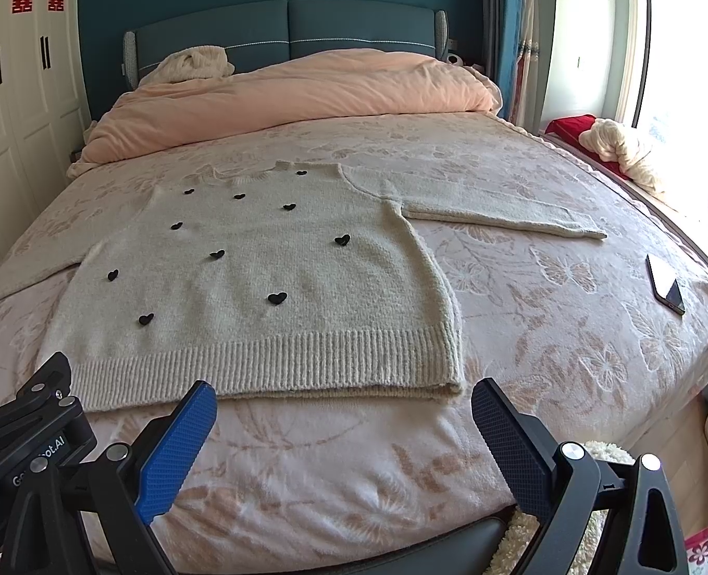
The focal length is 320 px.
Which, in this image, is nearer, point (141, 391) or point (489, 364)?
point (141, 391)

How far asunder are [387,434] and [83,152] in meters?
1.246

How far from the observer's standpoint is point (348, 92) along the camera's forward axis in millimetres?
1013

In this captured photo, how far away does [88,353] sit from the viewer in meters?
0.252

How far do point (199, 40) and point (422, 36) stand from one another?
1.317 m

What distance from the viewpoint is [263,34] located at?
1334mm

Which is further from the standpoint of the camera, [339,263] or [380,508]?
[339,263]

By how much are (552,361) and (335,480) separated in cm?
23.7

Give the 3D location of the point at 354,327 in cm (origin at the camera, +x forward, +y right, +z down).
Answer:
(30.1, 0.1, 3.7)

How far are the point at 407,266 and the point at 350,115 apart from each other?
905 millimetres

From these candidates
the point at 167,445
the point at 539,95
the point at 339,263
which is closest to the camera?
the point at 167,445

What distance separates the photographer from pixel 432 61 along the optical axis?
4.234 feet

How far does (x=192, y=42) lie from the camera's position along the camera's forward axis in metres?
1.229

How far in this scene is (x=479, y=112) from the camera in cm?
130.0

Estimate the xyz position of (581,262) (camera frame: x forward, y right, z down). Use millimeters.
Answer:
(421, 363, -42)

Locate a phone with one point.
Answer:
(666,284)

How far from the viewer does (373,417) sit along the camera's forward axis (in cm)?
24.2

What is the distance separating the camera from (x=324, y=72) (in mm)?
1092
